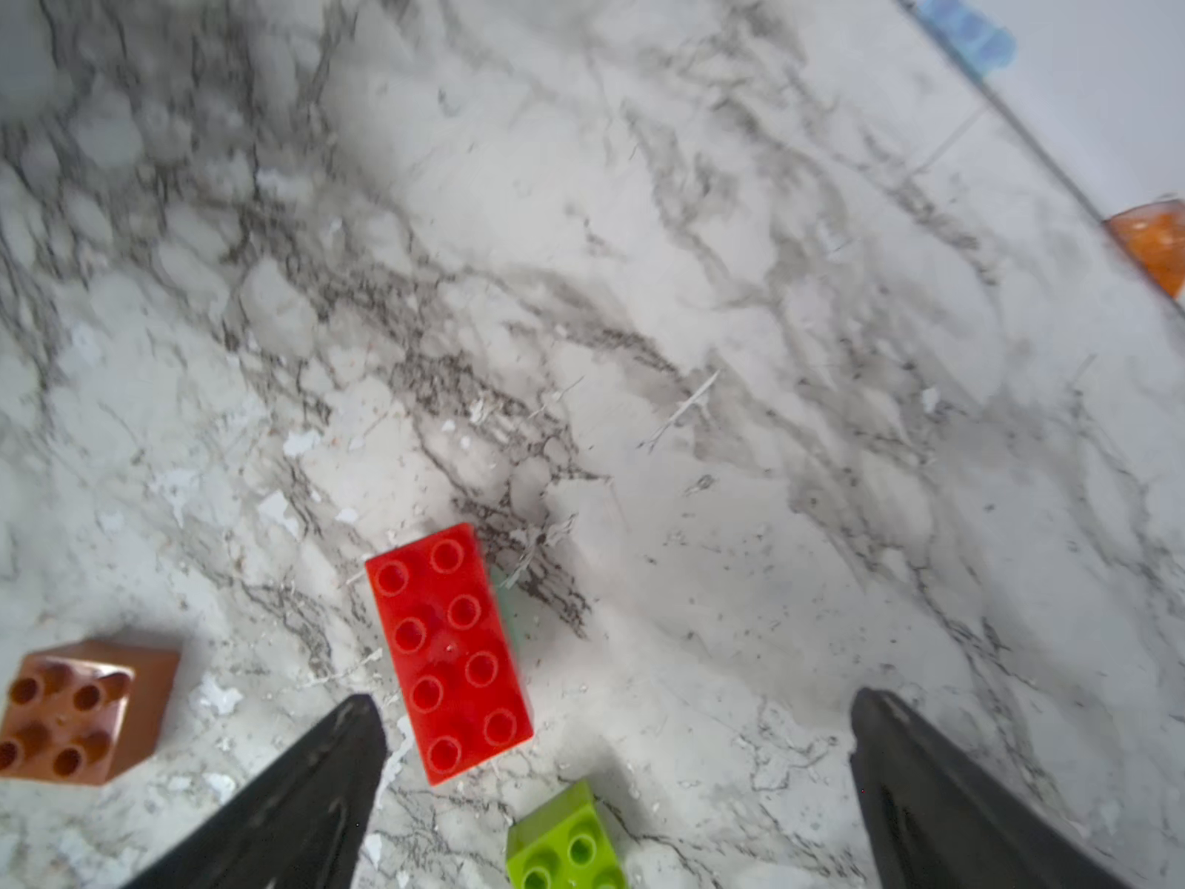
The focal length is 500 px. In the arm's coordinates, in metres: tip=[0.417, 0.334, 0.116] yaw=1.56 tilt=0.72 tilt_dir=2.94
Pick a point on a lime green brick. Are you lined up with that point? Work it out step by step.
Lime green brick: at (555, 850)
Where the gripper would land if lowered straight down: (565, 648)
Offset right in the image ≈ -0.003 m
Offset up in the image ≈ -0.055 m
Image right, in the arm's axes = (cos(yaw), sin(yaw)) = (cos(1.56), sin(1.56)) = (0.011, 1.000)
Image up, in the arm's axes = (-sin(yaw), cos(yaw)) = (-1.000, 0.011)
Move = offset right · image right + offset up · image up = -0.003 · (0.011, 1.000) + (-0.055) · (-1.000, 0.011) = (0.055, -0.004) m
Target = tip + move = (0.417, 0.334) + (0.055, -0.004) = (0.472, 0.330) m
Length of the move = √(0.055² + (-0.004)²) = 0.055 m
Lined up (within 0.02 m)? 0.055 ≥ 0.02, so no
